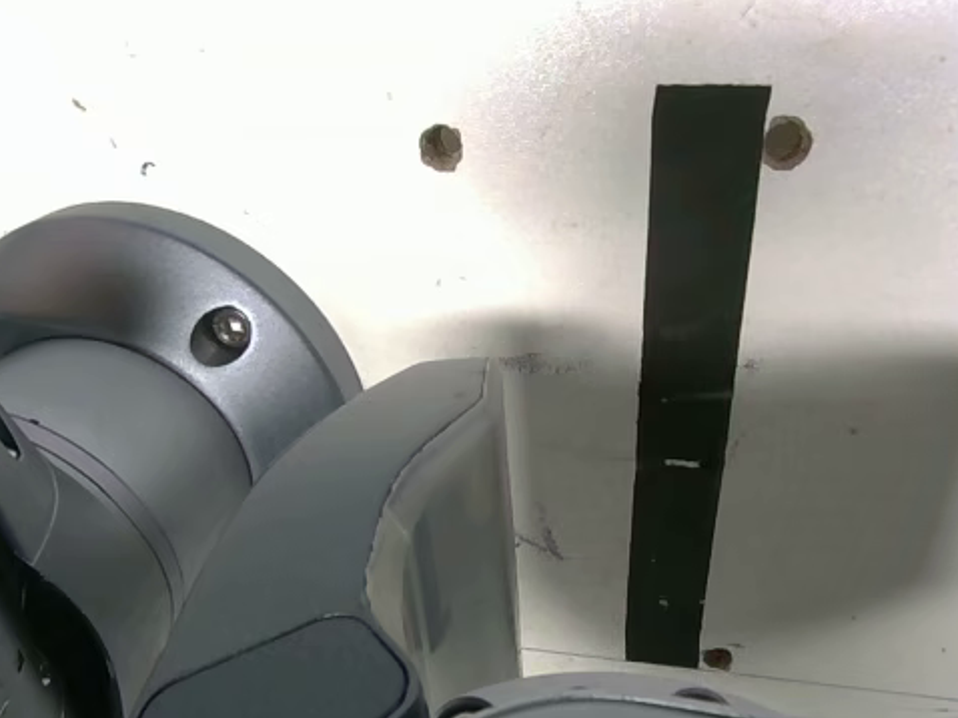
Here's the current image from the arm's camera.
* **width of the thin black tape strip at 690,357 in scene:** 20 mm
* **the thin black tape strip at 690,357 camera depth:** 167 mm
